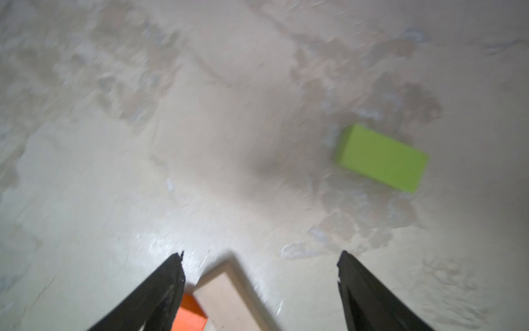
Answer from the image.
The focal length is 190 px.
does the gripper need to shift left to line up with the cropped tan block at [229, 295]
yes
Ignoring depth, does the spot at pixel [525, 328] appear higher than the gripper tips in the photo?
no
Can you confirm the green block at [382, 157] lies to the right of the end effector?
yes
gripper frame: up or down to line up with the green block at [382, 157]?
up
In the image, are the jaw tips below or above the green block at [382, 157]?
below
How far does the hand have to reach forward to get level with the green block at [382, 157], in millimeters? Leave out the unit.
62
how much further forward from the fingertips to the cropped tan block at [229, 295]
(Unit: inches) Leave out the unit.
1.0
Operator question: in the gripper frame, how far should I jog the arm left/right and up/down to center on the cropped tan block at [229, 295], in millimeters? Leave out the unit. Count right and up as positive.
-27, -65
